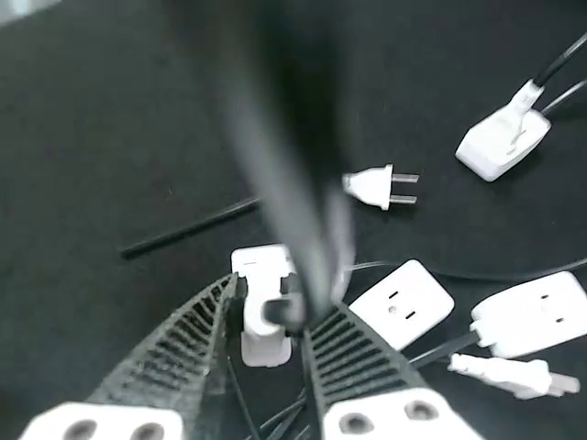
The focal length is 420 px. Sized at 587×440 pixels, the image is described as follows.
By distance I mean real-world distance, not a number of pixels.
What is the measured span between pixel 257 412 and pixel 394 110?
0.195 m

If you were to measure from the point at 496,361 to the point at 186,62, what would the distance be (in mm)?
261

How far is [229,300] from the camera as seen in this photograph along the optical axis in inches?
4.33

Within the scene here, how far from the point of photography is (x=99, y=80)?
0.288m

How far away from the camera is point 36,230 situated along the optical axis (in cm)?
23.9

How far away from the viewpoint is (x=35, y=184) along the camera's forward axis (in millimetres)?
252

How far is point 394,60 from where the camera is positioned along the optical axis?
289 millimetres

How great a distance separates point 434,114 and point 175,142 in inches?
6.54

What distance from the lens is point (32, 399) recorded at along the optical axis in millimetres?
199

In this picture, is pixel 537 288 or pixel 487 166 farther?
pixel 487 166

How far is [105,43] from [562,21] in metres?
0.333

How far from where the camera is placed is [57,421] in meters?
0.071

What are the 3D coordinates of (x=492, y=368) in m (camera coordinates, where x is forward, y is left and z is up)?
(0.183, -0.090, -0.068)

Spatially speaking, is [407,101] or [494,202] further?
[407,101]

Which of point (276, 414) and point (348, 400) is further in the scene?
point (276, 414)

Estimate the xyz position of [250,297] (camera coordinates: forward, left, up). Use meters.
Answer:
(0.116, 0.010, -0.023)

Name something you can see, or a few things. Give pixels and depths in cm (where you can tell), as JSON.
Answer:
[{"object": "white block", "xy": [261, 266]}, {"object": "open socket", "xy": [404, 303], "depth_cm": 19.5}, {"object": "loose plug", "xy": [381, 188], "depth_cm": 24.1}, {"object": "dark cable", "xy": [232, 212]}]

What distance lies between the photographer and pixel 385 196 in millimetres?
240
